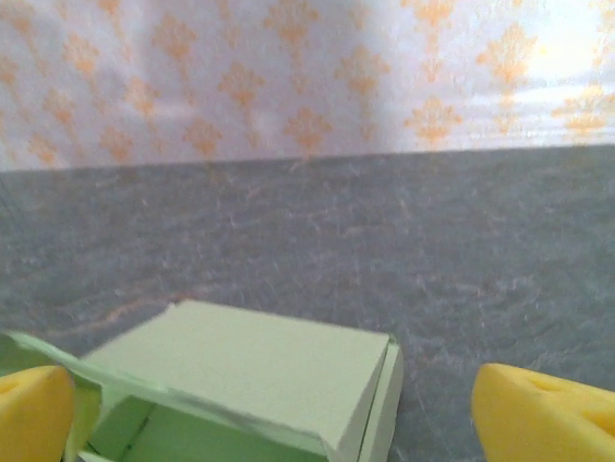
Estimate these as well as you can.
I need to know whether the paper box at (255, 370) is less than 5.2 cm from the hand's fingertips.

Nope

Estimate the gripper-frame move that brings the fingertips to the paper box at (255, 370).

0.8 cm to the left, 8.3 cm down and 8.8 cm forward

